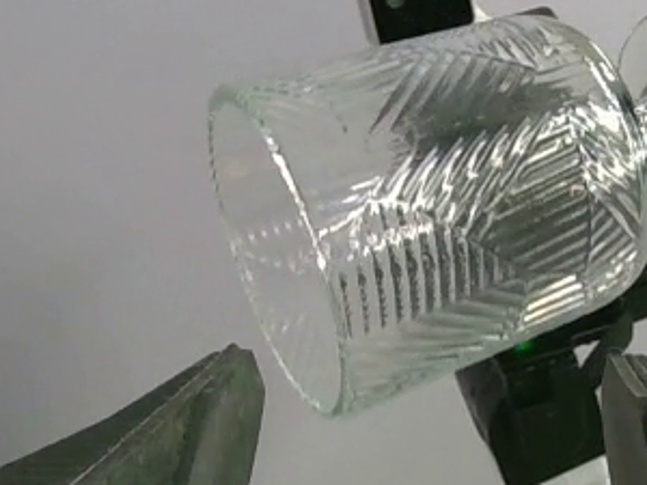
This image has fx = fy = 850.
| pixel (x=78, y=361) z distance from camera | 31.4 inches |
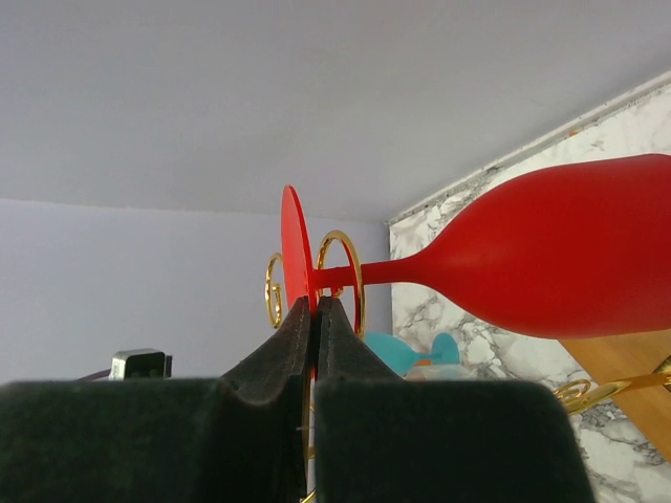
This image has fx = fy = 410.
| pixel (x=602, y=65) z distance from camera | 15.2 inches |
